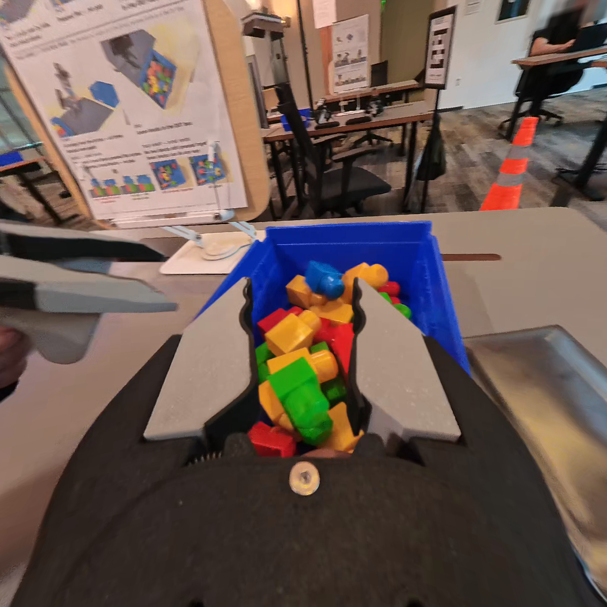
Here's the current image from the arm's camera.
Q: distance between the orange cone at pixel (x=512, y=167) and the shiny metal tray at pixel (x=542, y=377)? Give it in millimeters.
1561mm
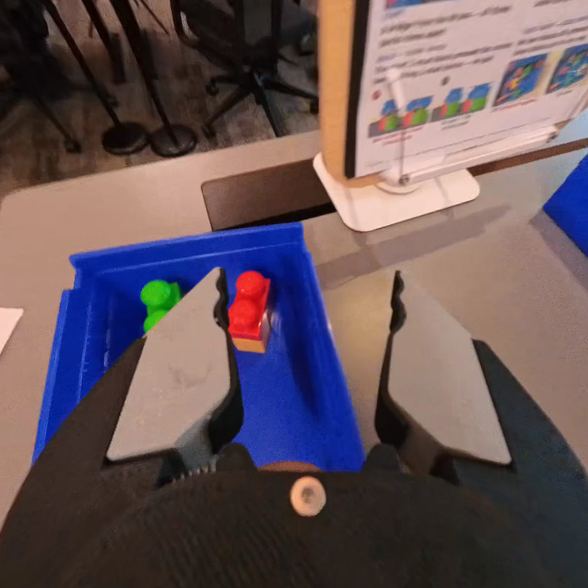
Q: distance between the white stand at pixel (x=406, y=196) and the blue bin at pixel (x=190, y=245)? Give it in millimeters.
319mm
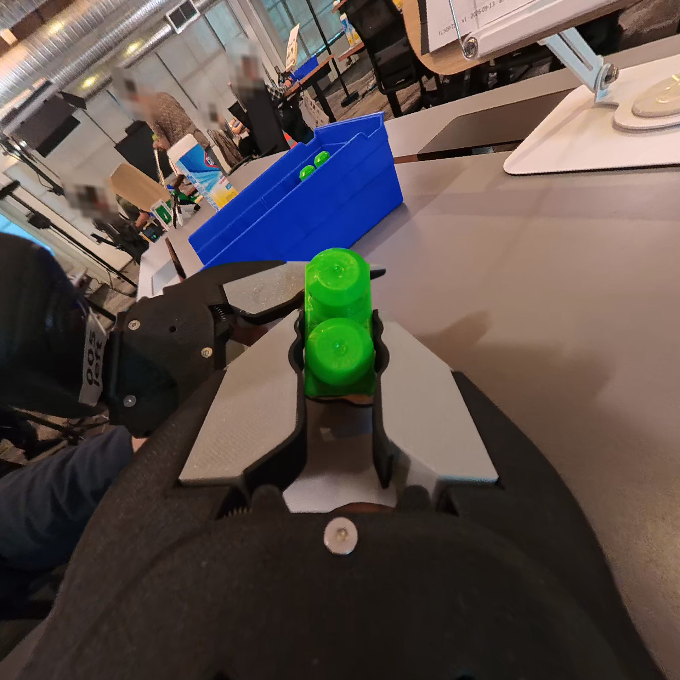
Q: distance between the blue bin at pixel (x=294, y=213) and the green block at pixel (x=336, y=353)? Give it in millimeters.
265mm
